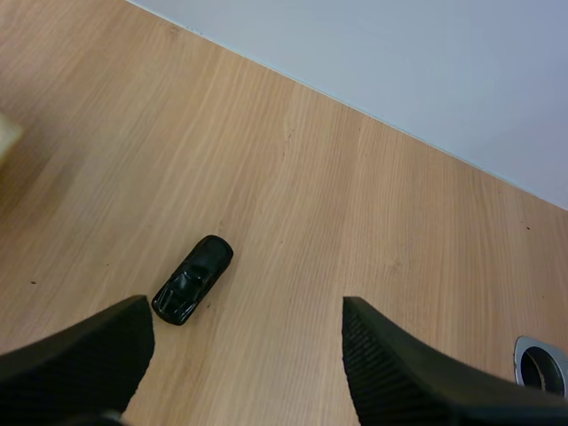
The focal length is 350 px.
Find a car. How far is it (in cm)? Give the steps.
Position in the image: (176, 301)
Edge pixels: (162, 318), (224, 240)
Span in pixels = √((224 - 162)² + (318 - 240)²) = 100 px
Real span ≈ 6.7 cm
Distance from the camera = focal length · real span / span in pixels = 350 · 6.7 / 100 = 23.4 cm
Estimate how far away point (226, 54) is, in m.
0.350
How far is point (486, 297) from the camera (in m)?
0.347
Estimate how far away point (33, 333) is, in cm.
21.0
